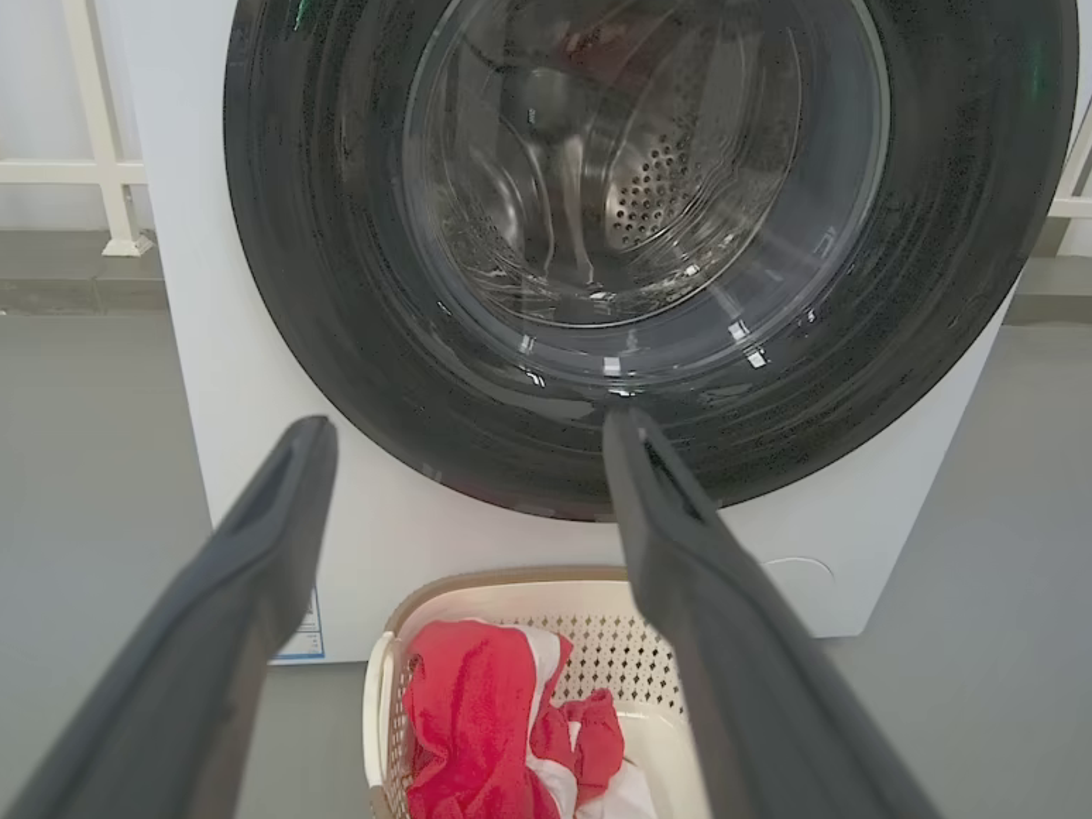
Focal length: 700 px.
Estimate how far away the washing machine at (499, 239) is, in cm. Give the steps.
Real size ≈ 49.6 cm
Endpoints: (160, 239), (1033, 239)
Size in the image = 1033 − 160 = 873 px
Depth = focal length × real size / size in the image = 700 × 49.6 / 873 = 39.8 cm
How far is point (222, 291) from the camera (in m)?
0.413
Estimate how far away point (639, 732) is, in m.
0.557
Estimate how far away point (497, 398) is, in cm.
44.4
